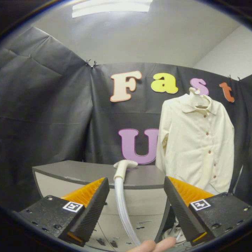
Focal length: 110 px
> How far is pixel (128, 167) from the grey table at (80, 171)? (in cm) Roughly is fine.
Straight line: 20 cm.
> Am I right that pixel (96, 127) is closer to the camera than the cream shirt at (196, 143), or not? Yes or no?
no
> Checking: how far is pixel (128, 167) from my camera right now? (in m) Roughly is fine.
0.45 m or so.
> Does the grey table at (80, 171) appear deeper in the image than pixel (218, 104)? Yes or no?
no
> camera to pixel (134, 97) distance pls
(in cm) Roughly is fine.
The camera is 87 cm from pixel (134, 97).
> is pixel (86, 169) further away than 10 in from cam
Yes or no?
yes
